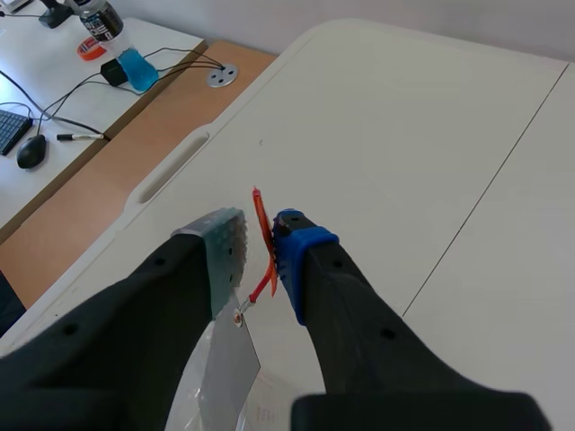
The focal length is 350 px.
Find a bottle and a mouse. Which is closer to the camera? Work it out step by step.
Bottle: pixel (101, 18), depth ≈ 69.6 cm
Mouse: pixel (30, 154), depth ≈ 79.6 cm
Depths: 69.6 < 79.6
Closer: bottle
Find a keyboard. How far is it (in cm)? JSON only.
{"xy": [14, 125], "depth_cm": 88.4}
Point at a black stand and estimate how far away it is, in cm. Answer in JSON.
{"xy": [52, 15], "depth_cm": 116.9}
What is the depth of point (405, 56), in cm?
37.2
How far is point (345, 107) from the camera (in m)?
0.36
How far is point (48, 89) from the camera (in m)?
0.96
